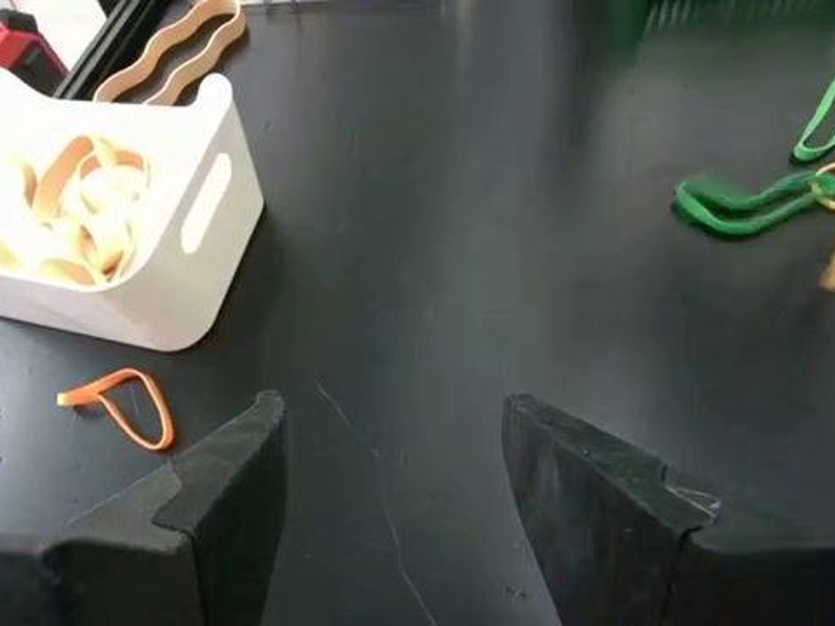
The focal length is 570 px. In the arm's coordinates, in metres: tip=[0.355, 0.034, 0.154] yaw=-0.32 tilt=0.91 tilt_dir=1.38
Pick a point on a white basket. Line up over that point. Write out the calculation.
White basket: pixel (152, 312)
Where the gripper would land: (435, 550)
Offset right in the image ≈ -0.125 m
Offset up in the image ≈ 0.105 m
Image right, in the arm's axes = (cos(yaw), sin(yaw)) = (cos(-0.32), sin(-0.32)) = (0.949, -0.315)
Image up, in the arm's axes = (-sin(yaw), cos(yaw)) = (0.315, 0.949)
Move = offset right × image right + offset up × image up = -0.125 × (0.949, -0.315) + 0.105 × (0.315, 0.949) = (-0.086, 0.139) m
New position = tip + move = (0.355, 0.034) + (-0.086, 0.139) = (0.269, 0.173) m
Distance to move = √((-0.086)² + 0.139²) = 0.163 m
Lined up before moving (within 0.02 m)? 0.163 ≥ 0.02, so no
